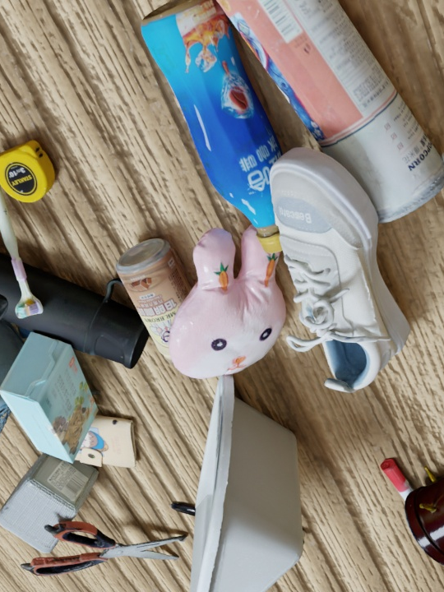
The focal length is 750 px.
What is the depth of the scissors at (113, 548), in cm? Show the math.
Edges: (33, 559), (185, 539)
Actual size parallel to the image plane ≈ 20.6 cm
Size in the image = √((185 − 33)² + (559 − 539)²) = 153 px
Depth = focal length × actual size / size in the image = 750 × 20.6 / 153 = 101.0 cm
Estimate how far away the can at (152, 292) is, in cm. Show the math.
Edges: (117, 261), (169, 358)
Actual size parallel to the image plane ≈ 10.9 cm
Size in the image = √((169 − 117)² + (358 − 261)²) = 110 px
Depth = focal length × actual size / size in the image = 750 × 10.9 / 110 = 74.3 cm
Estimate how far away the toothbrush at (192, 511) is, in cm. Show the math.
Edges: (170, 503), (307, 533)
Actual size parallel to the image plane ≈ 17.6 cm
Size in the image = √((307 − 170)² + (533 − 503)²) = 140 px
Depth = focal length × actual size / size in the image = 750 × 17.6 / 140 = 94.3 cm
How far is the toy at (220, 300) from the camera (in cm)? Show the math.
Edges: (221, 228), (221, 377)
Actual size parallel to the image plane ≈ 13.8 cm
Size in the image = 377 − 228 = 149 px
Depth = focal length × actual size / size in the image = 750 × 13.8 / 149 = 69.5 cm
